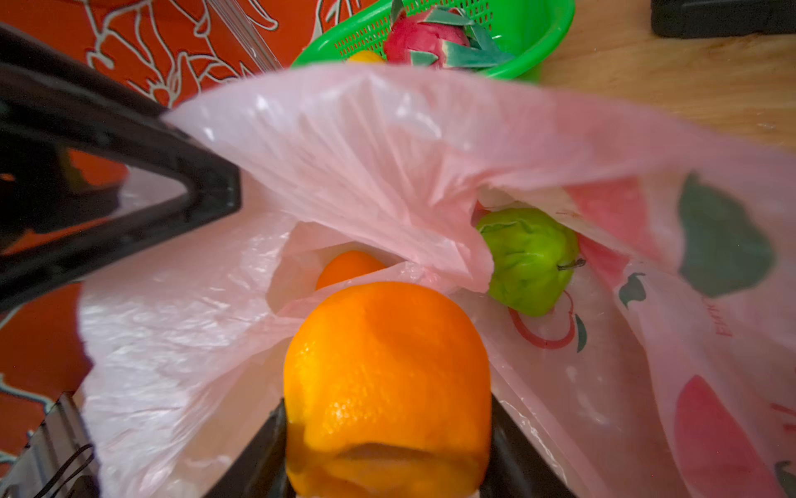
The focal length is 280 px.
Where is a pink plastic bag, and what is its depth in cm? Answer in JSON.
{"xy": [175, 324], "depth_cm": 11.3}
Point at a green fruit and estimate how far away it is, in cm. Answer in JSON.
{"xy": [532, 244], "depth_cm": 17.1}
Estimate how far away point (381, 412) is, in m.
0.066
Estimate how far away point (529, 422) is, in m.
0.180
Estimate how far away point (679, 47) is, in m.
0.269
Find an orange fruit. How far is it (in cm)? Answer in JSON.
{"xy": [388, 396], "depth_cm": 6.8}
